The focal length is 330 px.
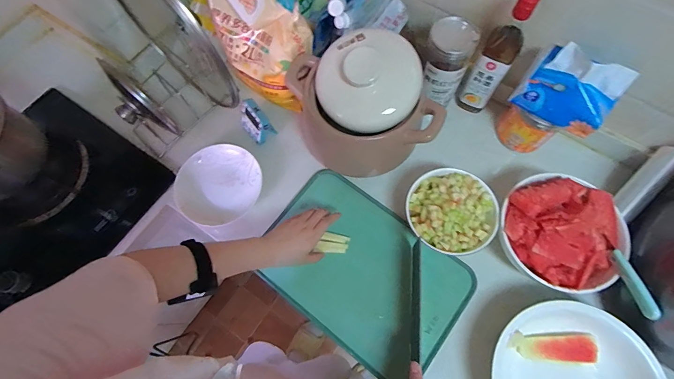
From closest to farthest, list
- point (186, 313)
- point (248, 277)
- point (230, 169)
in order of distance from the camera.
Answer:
point (230, 169) → point (186, 313) → point (248, 277)

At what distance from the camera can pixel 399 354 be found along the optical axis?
1.837ft

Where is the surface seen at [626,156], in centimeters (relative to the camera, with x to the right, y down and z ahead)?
(55.4, -6.3, 63.7)

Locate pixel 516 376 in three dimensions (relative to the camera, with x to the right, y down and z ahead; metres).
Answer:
(0.287, 0.299, 0.534)

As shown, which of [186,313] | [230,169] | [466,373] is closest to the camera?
[466,373]

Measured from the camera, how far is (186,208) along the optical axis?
668mm

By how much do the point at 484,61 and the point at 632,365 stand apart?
53.5cm

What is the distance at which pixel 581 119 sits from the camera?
52.4 cm

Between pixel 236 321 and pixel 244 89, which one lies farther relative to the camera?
pixel 236 321

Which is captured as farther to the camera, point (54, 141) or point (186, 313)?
point (186, 313)

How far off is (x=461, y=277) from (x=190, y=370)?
0.45 metres

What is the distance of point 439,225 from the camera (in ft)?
1.84

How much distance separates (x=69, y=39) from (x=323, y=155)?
66.3cm

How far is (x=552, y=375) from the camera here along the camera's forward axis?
531 millimetres

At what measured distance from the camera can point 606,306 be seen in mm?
568

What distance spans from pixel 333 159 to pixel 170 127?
32.1 centimetres

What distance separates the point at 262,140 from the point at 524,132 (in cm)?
50.6

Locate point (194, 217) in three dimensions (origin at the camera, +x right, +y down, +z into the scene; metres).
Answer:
(-0.285, 0.057, 0.666)

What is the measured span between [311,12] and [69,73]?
58.9 cm

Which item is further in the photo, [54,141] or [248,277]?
[248,277]

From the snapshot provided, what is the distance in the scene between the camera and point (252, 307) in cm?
128.6

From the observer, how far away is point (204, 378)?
0.35 meters

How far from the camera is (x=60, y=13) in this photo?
92.3 cm
